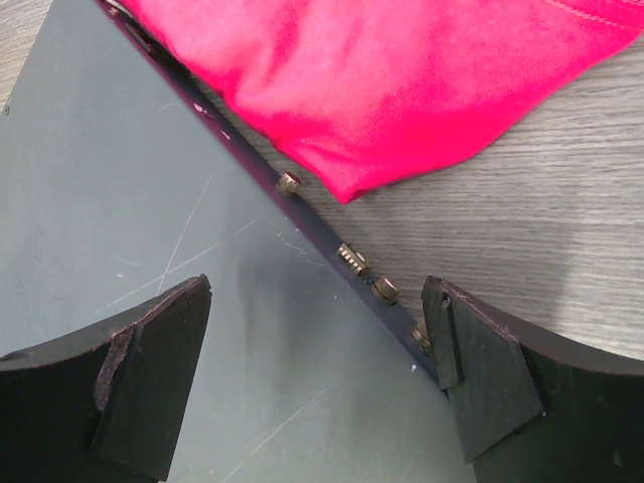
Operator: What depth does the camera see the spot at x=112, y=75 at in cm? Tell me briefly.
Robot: Close to 22.0 centimeters.
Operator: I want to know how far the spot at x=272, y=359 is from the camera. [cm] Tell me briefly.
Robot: Estimated at 16.3 centimeters.
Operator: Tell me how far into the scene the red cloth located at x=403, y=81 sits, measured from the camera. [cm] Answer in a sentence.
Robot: The depth is 16.9 centimeters.
